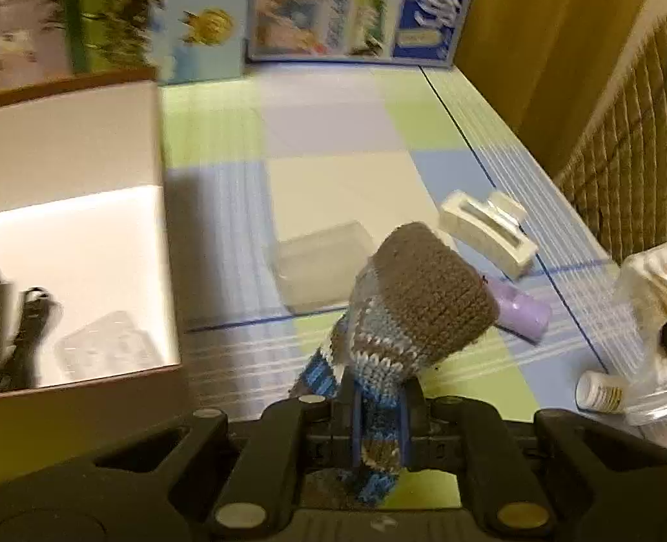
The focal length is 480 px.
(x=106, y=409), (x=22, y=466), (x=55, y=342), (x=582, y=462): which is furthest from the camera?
(x=55, y=342)

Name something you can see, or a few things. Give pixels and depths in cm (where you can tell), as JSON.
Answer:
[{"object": "knitted sock", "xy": [421, 297]}, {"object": "checked tablecloth", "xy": [331, 135], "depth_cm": 47.7}, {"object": "clear plastic case", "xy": [321, 265]}, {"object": "small white bottle", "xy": [599, 391], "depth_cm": 28.8}, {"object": "open cardboard box", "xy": [21, 155], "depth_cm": 32.2}]

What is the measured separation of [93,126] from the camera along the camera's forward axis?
0.330 metres

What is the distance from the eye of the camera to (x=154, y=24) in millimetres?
442

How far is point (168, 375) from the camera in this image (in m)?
0.174

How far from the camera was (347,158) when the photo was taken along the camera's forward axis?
456 millimetres

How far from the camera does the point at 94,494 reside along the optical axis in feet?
0.202

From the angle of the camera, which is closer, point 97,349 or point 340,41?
point 97,349

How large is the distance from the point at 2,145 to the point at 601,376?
0.485m

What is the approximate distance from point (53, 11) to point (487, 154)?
1.634 ft

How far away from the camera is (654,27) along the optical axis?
2.097 feet

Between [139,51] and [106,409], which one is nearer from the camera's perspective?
[106,409]

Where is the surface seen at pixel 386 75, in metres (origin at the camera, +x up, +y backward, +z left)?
(0.249, -0.578, -0.064)

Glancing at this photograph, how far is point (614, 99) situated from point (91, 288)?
911 mm

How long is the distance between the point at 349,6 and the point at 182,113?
239 mm

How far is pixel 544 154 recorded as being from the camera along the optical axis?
0.973 m

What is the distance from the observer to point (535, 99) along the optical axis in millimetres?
839

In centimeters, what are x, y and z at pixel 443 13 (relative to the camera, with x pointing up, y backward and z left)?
(33.1, -54.4, -13.5)
